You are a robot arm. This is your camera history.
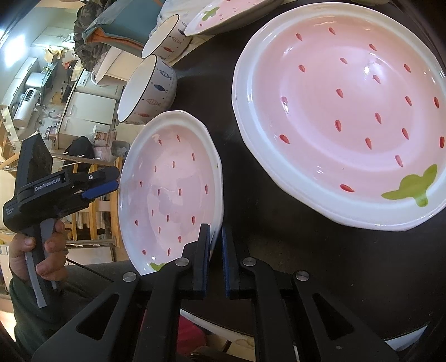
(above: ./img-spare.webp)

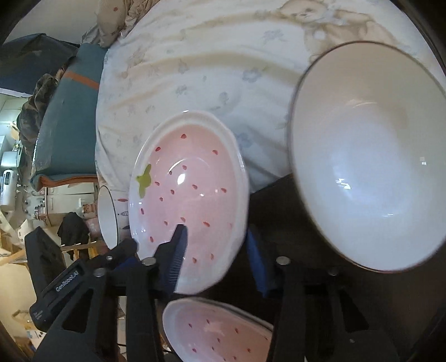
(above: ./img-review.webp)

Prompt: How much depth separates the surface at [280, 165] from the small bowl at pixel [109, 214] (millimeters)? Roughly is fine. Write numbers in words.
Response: one hundred fifty-one millimetres

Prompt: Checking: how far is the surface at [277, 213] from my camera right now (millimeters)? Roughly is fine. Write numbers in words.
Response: one hundred thirty-five millimetres

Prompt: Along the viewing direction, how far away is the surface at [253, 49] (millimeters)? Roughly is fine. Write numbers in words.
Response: one hundred thirty-six millimetres

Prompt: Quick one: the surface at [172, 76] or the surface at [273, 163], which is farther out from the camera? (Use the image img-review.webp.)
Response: the surface at [172, 76]

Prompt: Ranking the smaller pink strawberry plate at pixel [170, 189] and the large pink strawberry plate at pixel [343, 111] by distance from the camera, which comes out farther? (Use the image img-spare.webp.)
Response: the smaller pink strawberry plate

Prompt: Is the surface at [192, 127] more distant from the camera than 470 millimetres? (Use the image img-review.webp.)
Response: no

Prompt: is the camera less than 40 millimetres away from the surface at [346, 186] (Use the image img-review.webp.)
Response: no

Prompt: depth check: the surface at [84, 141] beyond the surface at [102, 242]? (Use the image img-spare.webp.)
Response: yes

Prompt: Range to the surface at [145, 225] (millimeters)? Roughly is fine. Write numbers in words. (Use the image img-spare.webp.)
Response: two hundred twenty-one millimetres

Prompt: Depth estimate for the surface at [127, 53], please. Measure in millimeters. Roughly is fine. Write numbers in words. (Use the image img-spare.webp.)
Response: five hundred forty-one millimetres

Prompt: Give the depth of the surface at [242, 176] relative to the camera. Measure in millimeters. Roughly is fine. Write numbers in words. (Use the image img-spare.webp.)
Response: one hundred fifty millimetres

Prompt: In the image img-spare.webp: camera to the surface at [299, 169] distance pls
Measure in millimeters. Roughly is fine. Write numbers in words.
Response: ninety-five millimetres

